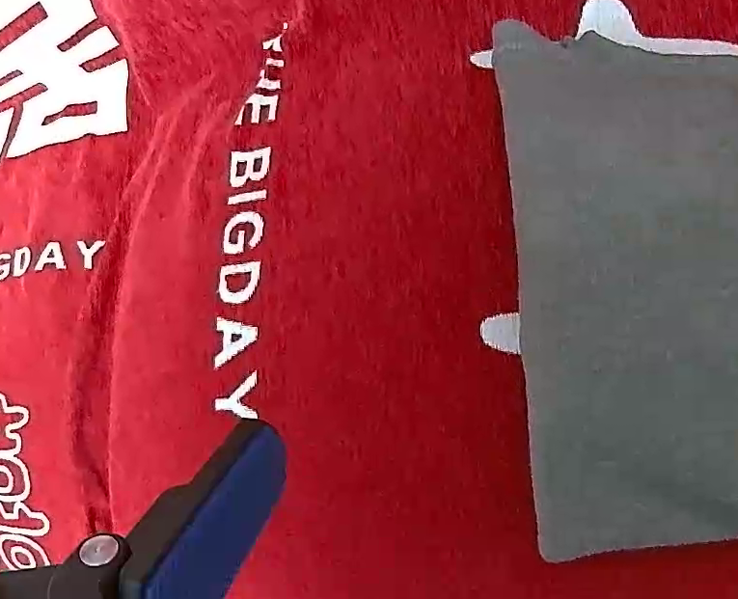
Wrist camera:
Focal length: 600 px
Please give distance of the cloth at column 712, row 291 from the point at column 457, row 157. No need to be exact. 7in.
So how far away from us is the cloth at column 712, row 291 in this picture? No need to be exact. 10in.
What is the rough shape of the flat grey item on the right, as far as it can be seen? Roughly rectangular
Estimate the distance between the camera and the point at column 639, row 377. No need to be exact. 10in.
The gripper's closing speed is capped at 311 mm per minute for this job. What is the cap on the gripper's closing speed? 311 mm per minute
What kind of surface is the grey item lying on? Red, printed fabric
How much larger is the depth of the point at column 176, row 227 than that of the point at column 294, row 595? No need to be exact. 3in.
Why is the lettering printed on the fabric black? The lettering isn't black; it is white.
